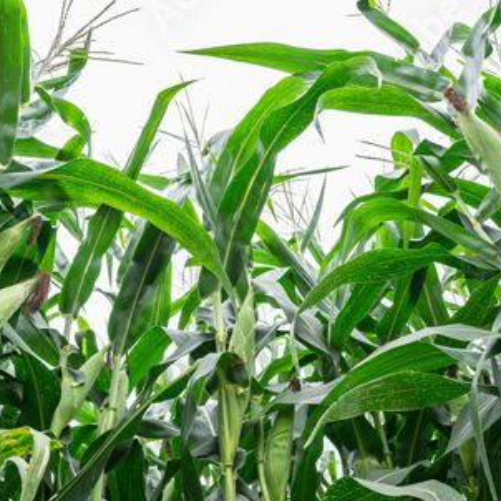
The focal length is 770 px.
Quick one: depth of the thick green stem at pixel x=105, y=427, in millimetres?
1363 mm
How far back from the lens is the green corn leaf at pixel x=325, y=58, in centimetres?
139.1 cm
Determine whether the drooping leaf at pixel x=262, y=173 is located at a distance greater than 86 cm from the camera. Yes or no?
yes
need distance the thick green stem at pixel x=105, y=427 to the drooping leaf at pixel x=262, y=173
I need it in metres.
0.520 m
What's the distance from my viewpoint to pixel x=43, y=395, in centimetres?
129.7 cm
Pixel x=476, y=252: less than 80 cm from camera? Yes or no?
no
